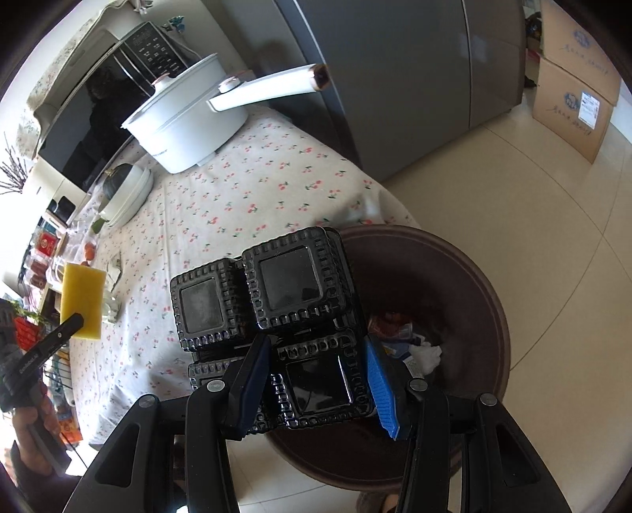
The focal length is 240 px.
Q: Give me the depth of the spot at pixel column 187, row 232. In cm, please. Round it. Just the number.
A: 31
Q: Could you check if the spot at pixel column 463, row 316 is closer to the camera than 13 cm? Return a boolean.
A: false
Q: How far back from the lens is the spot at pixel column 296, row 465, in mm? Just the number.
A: 171
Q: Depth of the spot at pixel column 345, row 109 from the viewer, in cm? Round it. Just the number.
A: 36
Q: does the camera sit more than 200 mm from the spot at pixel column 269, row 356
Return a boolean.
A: false
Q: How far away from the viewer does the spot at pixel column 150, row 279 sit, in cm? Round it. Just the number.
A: 30
